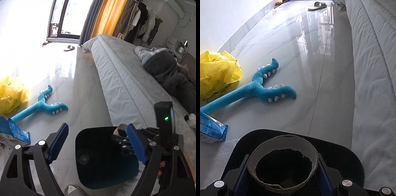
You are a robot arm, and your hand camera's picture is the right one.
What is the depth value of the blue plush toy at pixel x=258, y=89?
610 millimetres
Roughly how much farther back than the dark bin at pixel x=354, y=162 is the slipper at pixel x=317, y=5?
1094 millimetres
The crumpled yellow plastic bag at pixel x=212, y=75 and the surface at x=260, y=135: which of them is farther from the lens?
the crumpled yellow plastic bag at pixel x=212, y=75
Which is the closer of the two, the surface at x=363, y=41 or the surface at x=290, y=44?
the surface at x=363, y=41
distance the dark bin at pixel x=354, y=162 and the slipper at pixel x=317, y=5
1559 millimetres
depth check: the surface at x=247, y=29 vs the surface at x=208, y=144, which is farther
the surface at x=247, y=29
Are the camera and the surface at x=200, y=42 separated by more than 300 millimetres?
yes
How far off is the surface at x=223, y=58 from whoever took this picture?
702 millimetres
